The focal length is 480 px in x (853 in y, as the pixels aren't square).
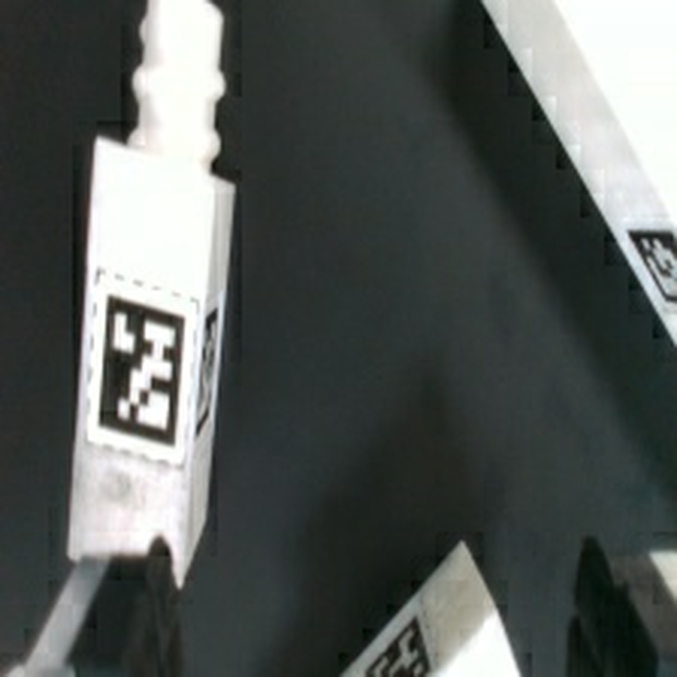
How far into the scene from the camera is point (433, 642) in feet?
0.484

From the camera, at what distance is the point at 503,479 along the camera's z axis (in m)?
0.166

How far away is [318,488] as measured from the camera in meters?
0.163

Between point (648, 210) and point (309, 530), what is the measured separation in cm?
11.9

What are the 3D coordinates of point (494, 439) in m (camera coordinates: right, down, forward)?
(0.052, 0.021, 0.165)

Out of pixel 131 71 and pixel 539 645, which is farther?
pixel 539 645

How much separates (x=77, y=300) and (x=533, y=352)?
0.151 meters

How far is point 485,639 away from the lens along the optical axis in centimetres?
13.8

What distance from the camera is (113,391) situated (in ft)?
0.410

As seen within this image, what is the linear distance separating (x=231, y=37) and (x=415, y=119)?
0.199 feet

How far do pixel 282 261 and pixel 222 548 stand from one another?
0.059 metres

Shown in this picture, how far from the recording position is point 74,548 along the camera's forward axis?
0.417 ft

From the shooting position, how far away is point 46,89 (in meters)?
0.148

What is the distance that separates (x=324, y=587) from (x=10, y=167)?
0.416 feet

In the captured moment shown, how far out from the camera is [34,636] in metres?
0.161

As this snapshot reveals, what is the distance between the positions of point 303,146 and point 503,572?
10.8 centimetres

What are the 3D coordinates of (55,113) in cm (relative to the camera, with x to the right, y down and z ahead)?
(-9.0, -3.9, 14.9)

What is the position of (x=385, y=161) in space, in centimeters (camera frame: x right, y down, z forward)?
(1.4, -3.2, 15.7)

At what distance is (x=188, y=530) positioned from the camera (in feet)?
0.428
